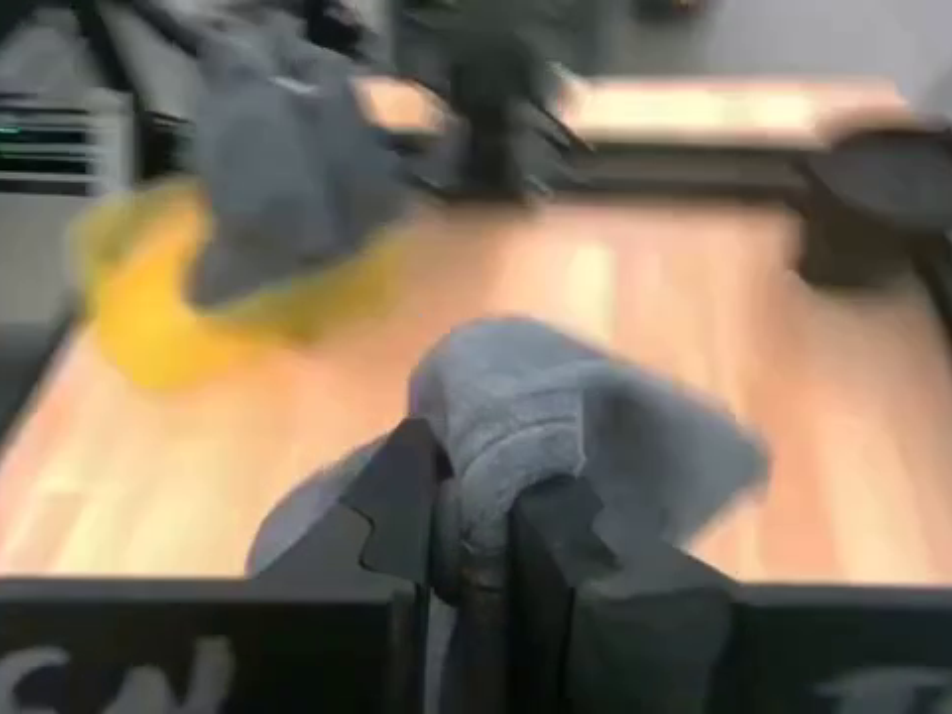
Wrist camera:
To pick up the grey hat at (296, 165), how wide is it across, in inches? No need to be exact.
~6 inches
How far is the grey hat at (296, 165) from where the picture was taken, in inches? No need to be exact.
~19 inches
